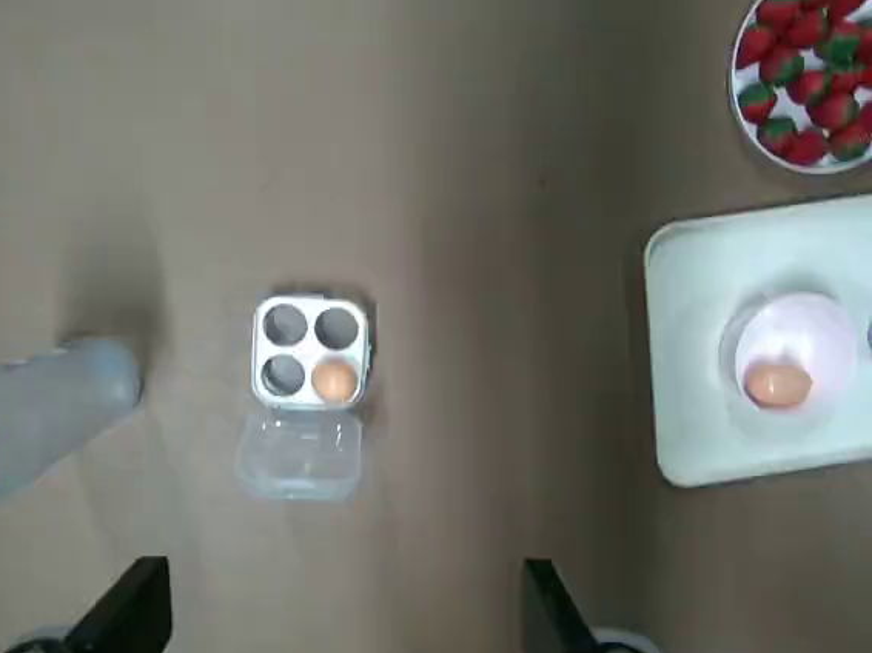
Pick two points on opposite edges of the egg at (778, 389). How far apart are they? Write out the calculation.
Real span ≈ 4.5 cm
Opposite edges: (778, 362), (778, 408)
Span in the image = 408 - 362 = 46 px
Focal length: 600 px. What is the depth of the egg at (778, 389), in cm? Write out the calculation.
Distance from the camera = focal length * real span / span in the image = 600 * 4.5 / 46 = 58.7 cm
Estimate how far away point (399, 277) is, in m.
0.573
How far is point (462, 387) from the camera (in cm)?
59.2
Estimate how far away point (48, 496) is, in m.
0.590
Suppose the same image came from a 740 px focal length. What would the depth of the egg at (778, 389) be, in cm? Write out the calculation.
Distance from the camera = focal length * real span / span in the image = 740 * 4.5 / 46 = 72.4 cm
